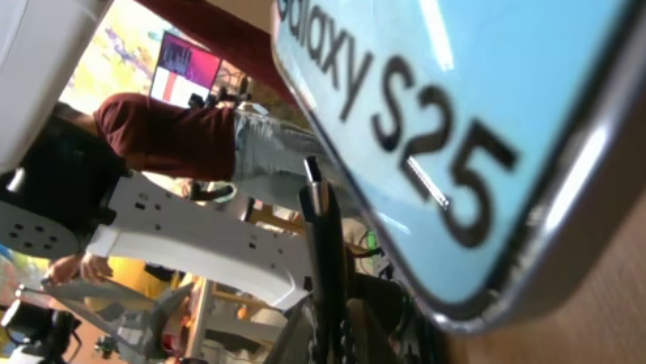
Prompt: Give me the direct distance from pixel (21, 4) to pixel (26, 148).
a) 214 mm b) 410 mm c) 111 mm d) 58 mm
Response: c

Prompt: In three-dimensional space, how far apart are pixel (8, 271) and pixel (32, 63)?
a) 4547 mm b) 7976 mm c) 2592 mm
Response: a

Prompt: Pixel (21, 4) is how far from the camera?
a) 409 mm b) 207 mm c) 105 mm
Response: b

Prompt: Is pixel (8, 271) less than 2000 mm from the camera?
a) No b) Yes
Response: a

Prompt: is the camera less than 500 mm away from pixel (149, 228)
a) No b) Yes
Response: b

